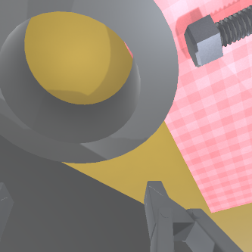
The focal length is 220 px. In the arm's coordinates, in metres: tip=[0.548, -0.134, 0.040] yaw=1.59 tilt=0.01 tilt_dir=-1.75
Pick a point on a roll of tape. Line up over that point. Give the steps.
Roll of tape: pixel (51, 116)
Where the gripper would land: (82, 153)
Offset right in the picture ~ -0.024 m
Offset up in the picture ~ 0.015 m
Picture right, in the arm's axes = (cos(yaw), sin(yaw)) = (cos(1.59), sin(1.59)) = (-0.019, 1.000)
Picture up, in the arm's axes = (-sin(yaw), cos(yaw)) = (-1.000, -0.019)
Move = offset right * picture right + offset up * picture up = -0.024 * (-0.019, 1.000) + 0.015 * (-1.000, -0.019) = (-0.015, -0.024) m
New position = tip + move = (0.548, -0.134) + (-0.015, -0.024) = (0.533, -0.158) m
Length of the move = sqrt((-0.015)**2 + (-0.024)**2) = 0.028 m
Already lined up (within 0.02 m)? 0.028 >= 0.02, so no
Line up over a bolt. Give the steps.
Bolt: pixel (234, 28)
Where the gripper would land: (82, 153)
Offset right in the picture ~ 0.089 m
Offset up in the picture ~ 0.071 m
Picture right, in the arm's axes = (cos(yaw), sin(yaw)) = (cos(1.59), sin(1.59)) = (-0.019, 1.000)
Picture up, in the arm's axes = (-sin(yaw), cos(yaw)) = (-1.000, -0.019)
Move = offset right * picture right + offset up * picture up = 0.089 * (-0.019, 1.000) + 0.071 * (-1.000, -0.019) = (-0.073, 0.088) m
New position = tip + move = (0.548, -0.134) + (-0.073, 0.088) = (0.475, -0.046) m
Length of the move = sqrt((-0.073)**2 + 0.088**2) = 0.114 m
Already lined up (within 0.02 m)? 0.114 >= 0.02, so no
